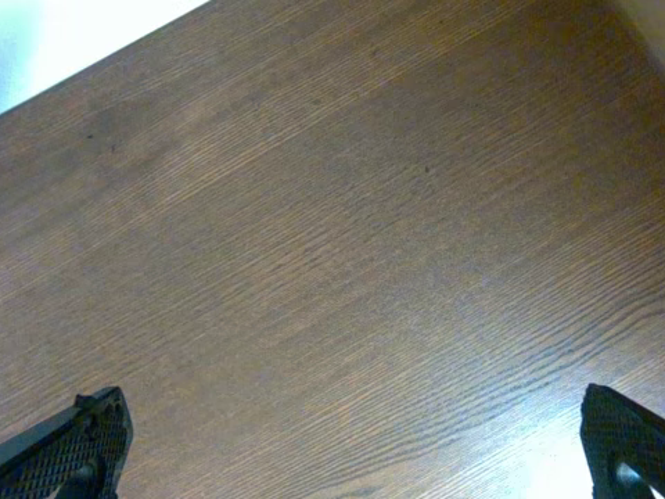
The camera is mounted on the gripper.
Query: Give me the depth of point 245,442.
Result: approximately 347 mm
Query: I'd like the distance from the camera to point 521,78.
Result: approximately 371 mm
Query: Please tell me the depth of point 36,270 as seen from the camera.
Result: approximately 376 mm
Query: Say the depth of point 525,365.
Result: approximately 341 mm
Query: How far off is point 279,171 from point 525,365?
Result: approximately 249 mm
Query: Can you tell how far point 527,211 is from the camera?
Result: approximately 356 mm
